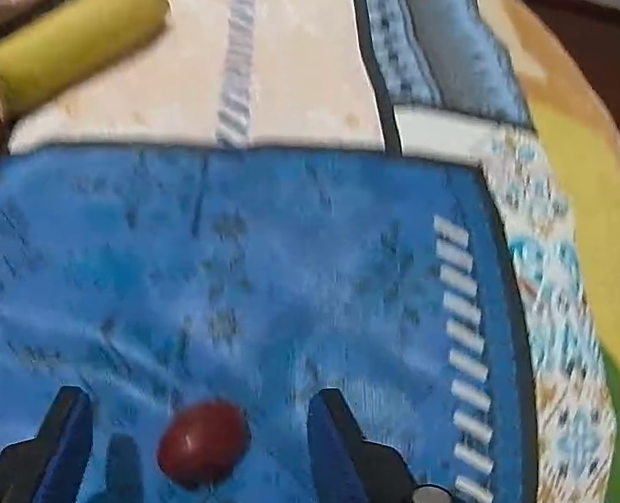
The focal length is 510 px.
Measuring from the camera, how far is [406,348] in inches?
6.23

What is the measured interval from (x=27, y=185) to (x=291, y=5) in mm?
174

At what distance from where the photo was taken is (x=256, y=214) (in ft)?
0.590

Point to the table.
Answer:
(589, 195)

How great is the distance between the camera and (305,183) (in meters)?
0.189

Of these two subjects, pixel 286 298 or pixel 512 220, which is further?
pixel 512 220

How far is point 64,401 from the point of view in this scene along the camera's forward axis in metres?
0.095

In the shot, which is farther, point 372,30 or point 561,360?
point 372,30

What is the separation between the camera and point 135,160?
7.40 inches

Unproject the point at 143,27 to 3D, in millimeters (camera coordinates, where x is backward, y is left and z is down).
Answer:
(-230, 79, -115)

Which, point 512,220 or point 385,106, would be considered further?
point 385,106

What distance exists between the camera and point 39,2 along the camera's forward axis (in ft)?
0.740

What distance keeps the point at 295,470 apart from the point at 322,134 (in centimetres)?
12.9

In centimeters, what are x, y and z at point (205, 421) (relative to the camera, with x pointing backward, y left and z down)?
(-12.9, 2.7, 4.6)

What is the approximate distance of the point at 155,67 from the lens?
22.3 cm

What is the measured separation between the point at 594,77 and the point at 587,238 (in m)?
1.474

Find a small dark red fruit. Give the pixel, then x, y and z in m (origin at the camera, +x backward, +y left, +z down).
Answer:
(202,441), at (-0.125, 0.027, 0.050)

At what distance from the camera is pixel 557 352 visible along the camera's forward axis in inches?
6.43

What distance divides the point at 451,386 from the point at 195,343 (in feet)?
0.268
